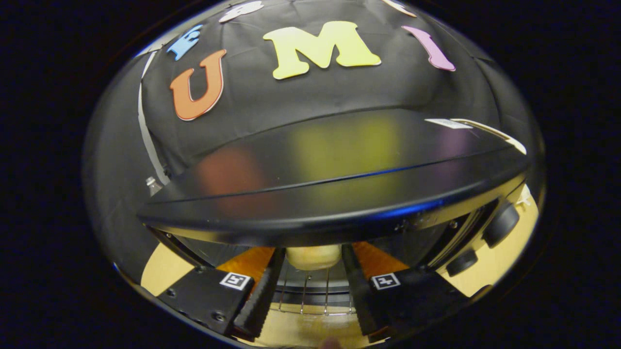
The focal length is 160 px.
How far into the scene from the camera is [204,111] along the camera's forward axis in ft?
1.263

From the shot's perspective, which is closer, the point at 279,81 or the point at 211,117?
the point at 279,81

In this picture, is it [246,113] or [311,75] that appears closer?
[311,75]

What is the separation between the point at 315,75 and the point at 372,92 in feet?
0.566

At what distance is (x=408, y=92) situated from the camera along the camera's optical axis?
349 mm

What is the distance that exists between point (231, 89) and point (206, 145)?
231 mm

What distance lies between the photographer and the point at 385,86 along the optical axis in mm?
350

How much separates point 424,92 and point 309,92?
0.385 meters

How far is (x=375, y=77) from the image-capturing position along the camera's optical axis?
34.2 centimetres

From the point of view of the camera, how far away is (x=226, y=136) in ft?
1.390

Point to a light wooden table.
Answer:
(509, 252)

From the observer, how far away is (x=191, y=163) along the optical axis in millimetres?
465

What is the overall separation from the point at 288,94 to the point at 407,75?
0.390m

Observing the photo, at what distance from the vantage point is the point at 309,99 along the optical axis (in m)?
0.382

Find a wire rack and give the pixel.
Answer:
(303, 301)

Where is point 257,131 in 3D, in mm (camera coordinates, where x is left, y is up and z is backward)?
(169, 154, -418)

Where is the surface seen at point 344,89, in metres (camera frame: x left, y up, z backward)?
(-0.082, 0.280, -0.367)

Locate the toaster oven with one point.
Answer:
[339,203]

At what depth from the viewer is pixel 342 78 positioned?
354 millimetres
